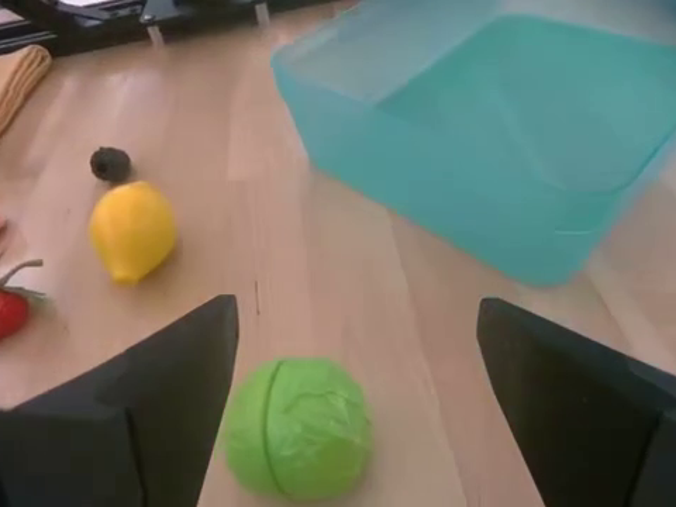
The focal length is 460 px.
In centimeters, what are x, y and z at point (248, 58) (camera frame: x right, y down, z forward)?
(-7.9, -17.3, 39.9)

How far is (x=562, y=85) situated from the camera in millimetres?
311

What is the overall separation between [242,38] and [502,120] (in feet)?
0.866

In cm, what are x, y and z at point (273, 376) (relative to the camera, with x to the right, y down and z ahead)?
(-2.3, 4.3, 16.0)

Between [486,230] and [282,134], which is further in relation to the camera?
[282,134]

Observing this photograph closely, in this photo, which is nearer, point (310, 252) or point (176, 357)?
point (176, 357)

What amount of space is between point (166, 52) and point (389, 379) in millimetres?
386

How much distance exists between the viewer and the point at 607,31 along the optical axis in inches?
13.49

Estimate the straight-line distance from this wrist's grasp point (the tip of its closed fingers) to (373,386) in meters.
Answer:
0.094

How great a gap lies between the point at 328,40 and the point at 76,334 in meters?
0.217

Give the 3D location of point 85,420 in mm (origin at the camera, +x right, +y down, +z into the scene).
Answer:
(-30, 20, 53)

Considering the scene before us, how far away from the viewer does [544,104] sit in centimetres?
30.0

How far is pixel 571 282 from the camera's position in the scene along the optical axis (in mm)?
216

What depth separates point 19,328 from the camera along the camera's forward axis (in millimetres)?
234

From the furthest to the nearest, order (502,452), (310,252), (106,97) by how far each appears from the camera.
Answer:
(106,97) > (310,252) > (502,452)

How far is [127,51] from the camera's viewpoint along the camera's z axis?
17.43 inches

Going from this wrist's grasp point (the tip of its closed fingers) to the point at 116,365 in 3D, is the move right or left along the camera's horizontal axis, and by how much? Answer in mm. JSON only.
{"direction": "left", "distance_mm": 40}

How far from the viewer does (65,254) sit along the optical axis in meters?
0.269

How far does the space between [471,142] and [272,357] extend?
17.9 centimetres

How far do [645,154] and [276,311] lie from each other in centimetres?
22.4

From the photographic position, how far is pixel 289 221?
26.4 centimetres

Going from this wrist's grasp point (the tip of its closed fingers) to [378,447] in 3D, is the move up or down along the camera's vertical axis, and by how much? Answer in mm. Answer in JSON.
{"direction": "down", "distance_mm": 58}

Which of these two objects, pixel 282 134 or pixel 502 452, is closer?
pixel 502 452

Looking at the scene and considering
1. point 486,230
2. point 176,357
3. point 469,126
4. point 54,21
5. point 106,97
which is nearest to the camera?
point 176,357

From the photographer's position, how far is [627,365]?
0.240ft

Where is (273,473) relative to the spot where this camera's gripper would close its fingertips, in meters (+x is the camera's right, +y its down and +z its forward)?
(-0.026, 0.054, 0.037)

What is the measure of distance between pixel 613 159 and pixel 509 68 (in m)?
0.111
